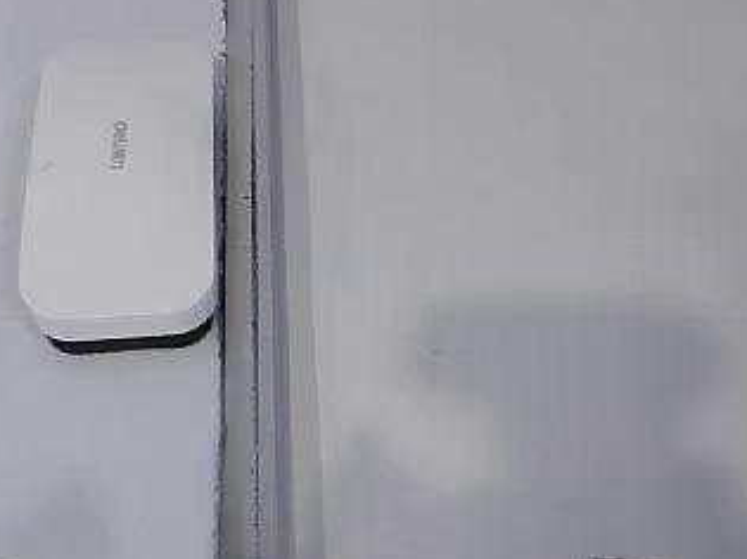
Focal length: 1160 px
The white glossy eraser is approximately 6.4 cm in width.
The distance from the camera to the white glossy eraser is 38.3 cm.
